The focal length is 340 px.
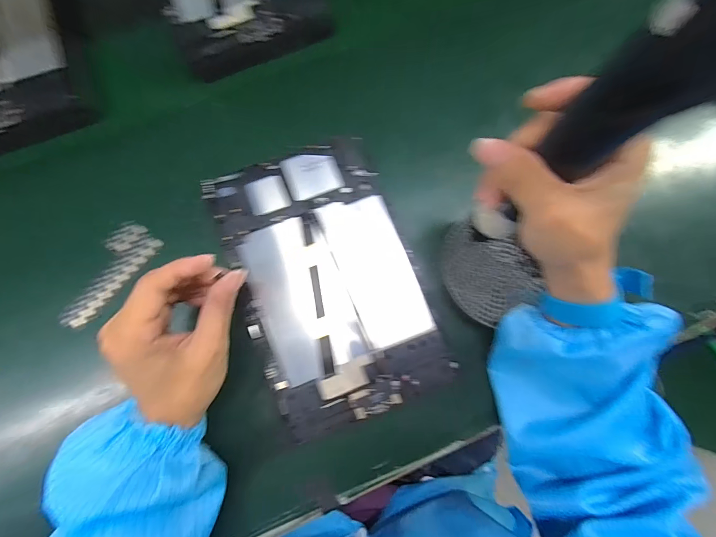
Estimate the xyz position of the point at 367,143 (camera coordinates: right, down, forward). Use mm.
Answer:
(10, -130, 350)

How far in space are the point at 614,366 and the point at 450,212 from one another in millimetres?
181

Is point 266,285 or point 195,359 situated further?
point 266,285

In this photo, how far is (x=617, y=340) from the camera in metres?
0.214

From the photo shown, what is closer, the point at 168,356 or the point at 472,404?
the point at 168,356

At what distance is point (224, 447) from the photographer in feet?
0.892

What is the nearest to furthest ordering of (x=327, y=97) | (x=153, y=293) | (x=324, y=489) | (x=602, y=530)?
(x=153, y=293) → (x=602, y=530) → (x=324, y=489) → (x=327, y=97)

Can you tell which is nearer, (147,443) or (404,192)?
(147,443)

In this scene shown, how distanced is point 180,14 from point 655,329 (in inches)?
18.57

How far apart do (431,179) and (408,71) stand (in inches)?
4.30

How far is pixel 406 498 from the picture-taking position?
365 mm

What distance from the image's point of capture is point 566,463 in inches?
10.33

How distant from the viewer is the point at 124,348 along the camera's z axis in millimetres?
195

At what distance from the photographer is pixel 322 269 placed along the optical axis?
0.294 metres

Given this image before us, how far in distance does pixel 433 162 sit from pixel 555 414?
0.244m

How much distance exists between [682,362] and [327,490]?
20.84 inches

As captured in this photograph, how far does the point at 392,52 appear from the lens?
0.338 m

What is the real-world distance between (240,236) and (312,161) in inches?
3.71

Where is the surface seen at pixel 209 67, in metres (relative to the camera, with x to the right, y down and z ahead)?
(-0.146, -0.198, 0.333)

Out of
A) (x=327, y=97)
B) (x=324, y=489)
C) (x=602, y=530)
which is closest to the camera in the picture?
(x=602, y=530)

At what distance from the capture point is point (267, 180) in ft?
1.009

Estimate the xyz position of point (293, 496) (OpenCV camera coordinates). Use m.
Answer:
(-0.053, 0.185, 0.274)

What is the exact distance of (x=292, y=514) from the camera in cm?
27.1
